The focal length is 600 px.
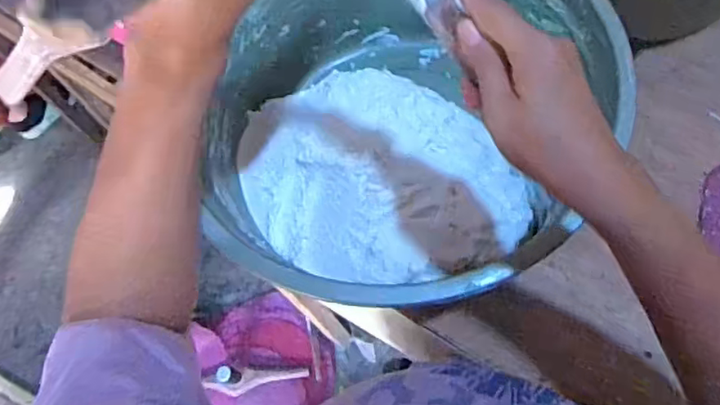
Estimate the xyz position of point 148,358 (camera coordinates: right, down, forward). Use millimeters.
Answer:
(-123, 92, 369)

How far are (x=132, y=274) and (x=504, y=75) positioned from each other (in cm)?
26.4

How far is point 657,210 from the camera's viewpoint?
31.8cm

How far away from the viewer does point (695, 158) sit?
636 millimetres

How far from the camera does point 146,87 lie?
361 mm

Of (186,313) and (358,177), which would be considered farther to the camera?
(358,177)

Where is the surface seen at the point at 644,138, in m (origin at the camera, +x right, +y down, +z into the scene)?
(0.327, -0.073, 0.655)

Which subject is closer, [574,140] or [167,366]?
[574,140]

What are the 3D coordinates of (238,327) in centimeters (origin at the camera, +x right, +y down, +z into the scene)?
(-30.3, 31.6, 156.5)

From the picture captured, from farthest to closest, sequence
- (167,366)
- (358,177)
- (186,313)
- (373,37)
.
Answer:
(373,37), (358,177), (186,313), (167,366)

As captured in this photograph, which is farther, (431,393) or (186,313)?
(186,313)

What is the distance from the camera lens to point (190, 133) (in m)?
0.380

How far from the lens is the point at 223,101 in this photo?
62.4 centimetres

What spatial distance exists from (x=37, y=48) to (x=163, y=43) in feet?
0.470

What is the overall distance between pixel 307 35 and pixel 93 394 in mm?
479

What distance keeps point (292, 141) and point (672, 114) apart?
43.4cm

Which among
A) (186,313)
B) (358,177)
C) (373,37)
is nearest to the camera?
(186,313)

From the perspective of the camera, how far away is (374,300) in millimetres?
472

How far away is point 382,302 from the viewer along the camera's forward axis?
47.1cm

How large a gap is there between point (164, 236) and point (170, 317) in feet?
0.198

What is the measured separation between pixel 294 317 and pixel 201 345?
242mm

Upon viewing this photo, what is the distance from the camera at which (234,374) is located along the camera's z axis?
1.528 meters

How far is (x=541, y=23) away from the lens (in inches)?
24.04
